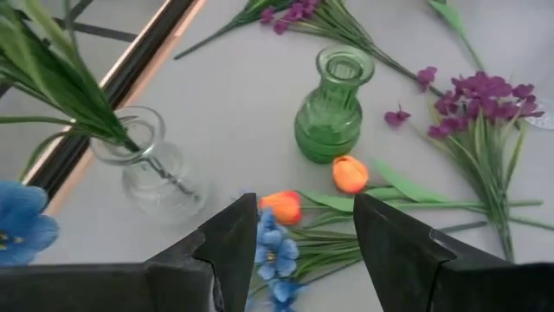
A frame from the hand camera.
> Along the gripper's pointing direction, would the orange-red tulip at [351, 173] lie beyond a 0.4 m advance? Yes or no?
no
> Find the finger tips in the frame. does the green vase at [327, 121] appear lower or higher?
higher
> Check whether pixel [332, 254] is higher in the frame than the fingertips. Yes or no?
no
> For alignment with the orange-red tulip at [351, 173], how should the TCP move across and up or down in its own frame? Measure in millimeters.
right: 66 mm; down: 63 mm
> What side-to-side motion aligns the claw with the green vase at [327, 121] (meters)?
right: 0.036 m
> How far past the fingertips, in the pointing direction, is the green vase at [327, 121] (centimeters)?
about 17.1 cm
